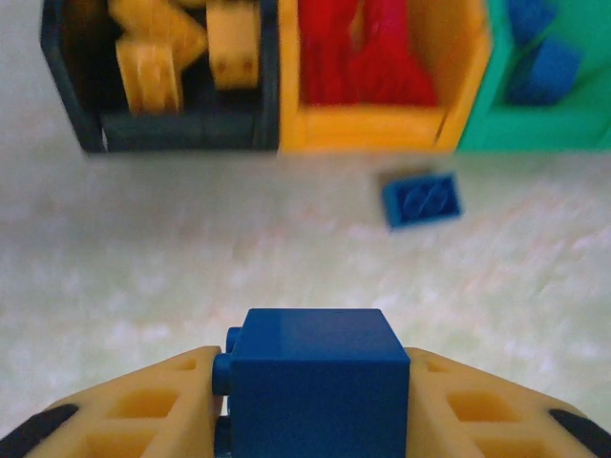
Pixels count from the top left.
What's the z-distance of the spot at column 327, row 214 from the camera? 0.269m
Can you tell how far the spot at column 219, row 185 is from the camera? 0.264m
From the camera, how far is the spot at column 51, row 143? 0.255m
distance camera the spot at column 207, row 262 0.254m
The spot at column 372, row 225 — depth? 0.271m
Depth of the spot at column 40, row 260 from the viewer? 0.242m
